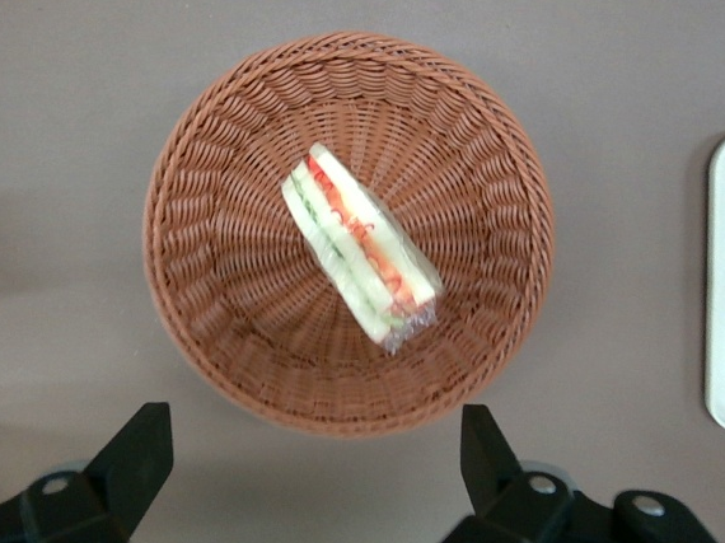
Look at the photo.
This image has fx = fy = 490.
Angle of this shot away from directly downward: 14°
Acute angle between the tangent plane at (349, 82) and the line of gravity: 27°
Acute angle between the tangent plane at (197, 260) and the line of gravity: 29°
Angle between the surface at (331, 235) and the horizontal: 43°
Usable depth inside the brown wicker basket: 4.5 cm
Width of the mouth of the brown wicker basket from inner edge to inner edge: 27.3 cm
